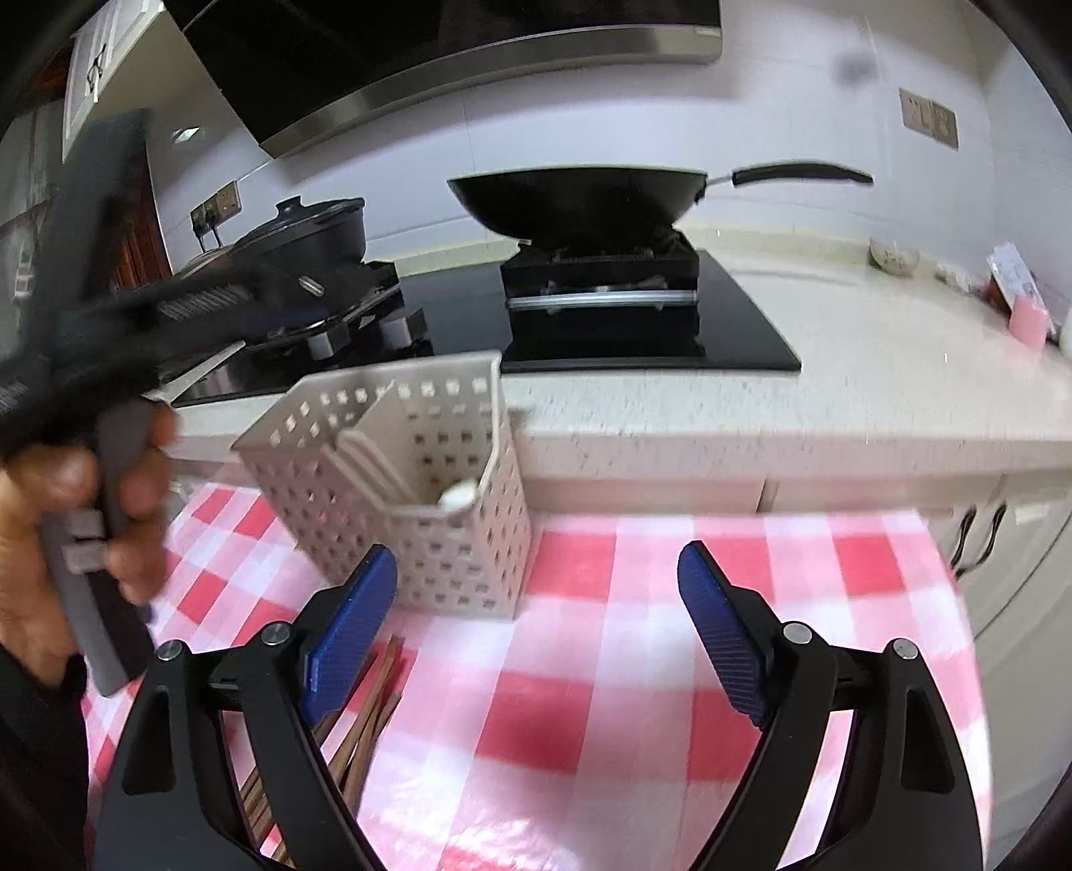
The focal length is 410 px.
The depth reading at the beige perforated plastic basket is 207 millimeters.
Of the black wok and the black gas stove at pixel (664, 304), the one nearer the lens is the black wok.
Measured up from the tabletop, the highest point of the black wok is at 242 millimeters.
